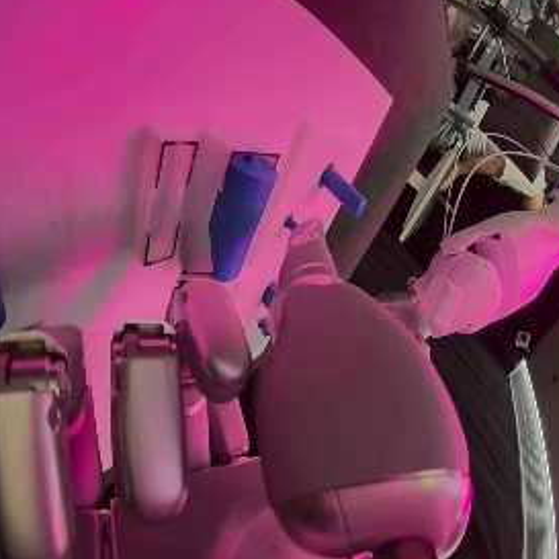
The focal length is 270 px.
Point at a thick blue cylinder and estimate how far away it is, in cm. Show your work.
Position in the image: (248, 179)
Endpoints: (213, 208), (257, 224)
Size in pixels = √((257 − 213)² + (224 − 208)²) = 47 px
Real size ≈ 2.5 cm
Distance from the camera = focal length × real size / size in pixels = 270 × 2.5 / 47 = 14.4 cm
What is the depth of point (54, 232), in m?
0.099
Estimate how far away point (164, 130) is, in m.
0.112
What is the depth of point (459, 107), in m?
0.845
